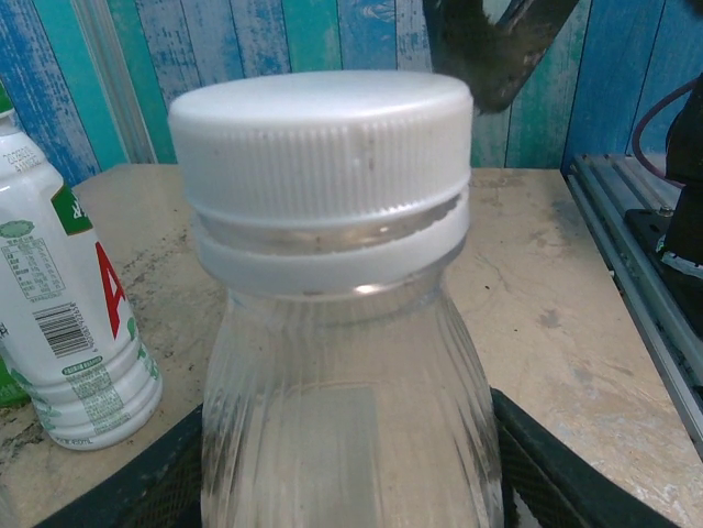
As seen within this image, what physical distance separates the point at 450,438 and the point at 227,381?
3.5 centimetres

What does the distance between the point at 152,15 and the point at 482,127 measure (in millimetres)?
540

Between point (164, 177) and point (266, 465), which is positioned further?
point (164, 177)

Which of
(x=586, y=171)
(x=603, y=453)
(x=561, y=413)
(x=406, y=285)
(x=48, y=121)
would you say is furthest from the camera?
(x=48, y=121)

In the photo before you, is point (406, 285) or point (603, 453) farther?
point (603, 453)

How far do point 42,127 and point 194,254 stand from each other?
15.21 inches

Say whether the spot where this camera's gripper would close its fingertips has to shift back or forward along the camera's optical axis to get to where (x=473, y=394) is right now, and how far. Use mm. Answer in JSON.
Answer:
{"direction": "back", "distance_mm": 26}

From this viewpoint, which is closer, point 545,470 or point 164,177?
point 545,470

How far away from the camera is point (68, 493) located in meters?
0.23

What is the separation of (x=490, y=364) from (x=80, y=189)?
2.102ft

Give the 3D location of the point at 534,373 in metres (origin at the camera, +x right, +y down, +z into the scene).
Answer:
(0.117, 0.070, 0.277)

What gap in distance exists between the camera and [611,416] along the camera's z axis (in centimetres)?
24.5

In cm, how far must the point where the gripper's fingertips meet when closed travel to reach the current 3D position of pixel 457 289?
27.9

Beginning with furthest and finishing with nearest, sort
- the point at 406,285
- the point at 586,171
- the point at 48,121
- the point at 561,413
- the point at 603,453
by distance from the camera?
1. the point at 48,121
2. the point at 586,171
3. the point at 561,413
4. the point at 603,453
5. the point at 406,285

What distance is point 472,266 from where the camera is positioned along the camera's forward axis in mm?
389

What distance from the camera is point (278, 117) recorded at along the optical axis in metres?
0.04

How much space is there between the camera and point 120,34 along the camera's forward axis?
68.9cm

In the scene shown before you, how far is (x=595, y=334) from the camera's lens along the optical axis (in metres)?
0.30

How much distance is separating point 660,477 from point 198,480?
0.24 metres

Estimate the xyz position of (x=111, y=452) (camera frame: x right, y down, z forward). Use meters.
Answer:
(-0.141, 0.109, 0.247)

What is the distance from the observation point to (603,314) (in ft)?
1.05

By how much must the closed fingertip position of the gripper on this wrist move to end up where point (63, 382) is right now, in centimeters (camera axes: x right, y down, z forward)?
(-14.9, 2.7, 12.1)

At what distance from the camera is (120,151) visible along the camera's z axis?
0.75 meters

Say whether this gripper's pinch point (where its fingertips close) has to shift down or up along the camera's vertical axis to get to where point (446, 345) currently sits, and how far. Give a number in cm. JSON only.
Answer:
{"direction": "up", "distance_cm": 2.1}

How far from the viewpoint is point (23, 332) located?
0.20 m

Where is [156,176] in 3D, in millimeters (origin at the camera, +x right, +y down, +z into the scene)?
(-308, -137, 667)

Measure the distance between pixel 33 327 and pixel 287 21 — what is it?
0.57 meters
